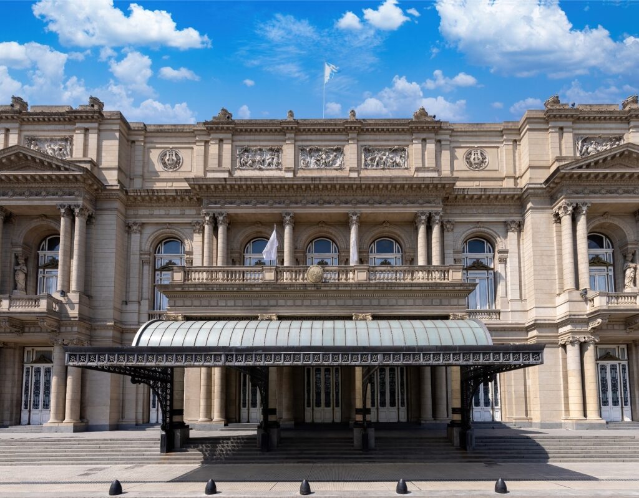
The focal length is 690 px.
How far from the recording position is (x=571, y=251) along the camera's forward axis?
40.8 meters

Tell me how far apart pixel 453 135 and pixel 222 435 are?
2423 cm

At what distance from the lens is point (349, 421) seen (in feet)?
129

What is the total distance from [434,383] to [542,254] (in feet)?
37.5

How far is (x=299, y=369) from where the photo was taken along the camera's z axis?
40.0 metres

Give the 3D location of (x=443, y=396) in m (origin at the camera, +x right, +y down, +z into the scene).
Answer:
(6.50, 7.72, 36.09)

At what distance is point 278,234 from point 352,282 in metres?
10.1

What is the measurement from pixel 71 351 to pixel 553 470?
18566 millimetres

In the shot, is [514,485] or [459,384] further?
[459,384]

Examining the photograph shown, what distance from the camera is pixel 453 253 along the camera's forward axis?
144ft

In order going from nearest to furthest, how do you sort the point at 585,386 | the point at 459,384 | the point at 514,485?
1. the point at 514,485
2. the point at 459,384
3. the point at 585,386

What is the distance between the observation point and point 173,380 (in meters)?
30.5

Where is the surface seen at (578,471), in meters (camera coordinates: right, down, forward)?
(9.77, 8.42, 26.12)

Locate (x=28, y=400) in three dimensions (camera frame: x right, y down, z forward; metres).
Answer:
(-17.80, 9.27, 42.28)

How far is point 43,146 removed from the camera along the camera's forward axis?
43969 millimetres

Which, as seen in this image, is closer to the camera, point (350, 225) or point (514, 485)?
point (514, 485)

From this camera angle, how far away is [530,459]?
29.3 metres

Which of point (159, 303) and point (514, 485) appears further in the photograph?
point (159, 303)

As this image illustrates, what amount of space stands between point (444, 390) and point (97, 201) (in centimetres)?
2395

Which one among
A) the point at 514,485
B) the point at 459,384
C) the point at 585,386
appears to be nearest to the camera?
the point at 514,485

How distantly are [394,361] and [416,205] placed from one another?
1934 cm

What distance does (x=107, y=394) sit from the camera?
40.8 metres

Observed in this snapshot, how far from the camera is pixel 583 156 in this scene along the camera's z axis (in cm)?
4288
